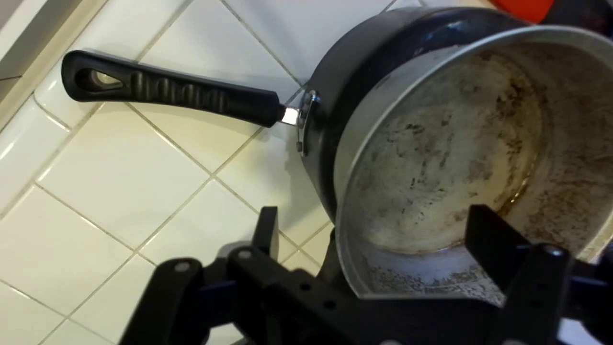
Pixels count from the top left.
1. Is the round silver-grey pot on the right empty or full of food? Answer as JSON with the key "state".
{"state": "empty"}
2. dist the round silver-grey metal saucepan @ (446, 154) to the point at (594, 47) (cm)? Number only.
8.8
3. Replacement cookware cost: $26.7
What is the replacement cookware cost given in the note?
The replacement cookware cost is $26.7.
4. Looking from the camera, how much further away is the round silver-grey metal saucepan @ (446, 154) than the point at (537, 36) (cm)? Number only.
7.5
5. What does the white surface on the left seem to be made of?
It seems to be made of glazed ceramic tiles.
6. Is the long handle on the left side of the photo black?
Yes, the long handle is black.
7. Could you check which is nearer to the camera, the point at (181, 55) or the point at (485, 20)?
point at (485, 20)
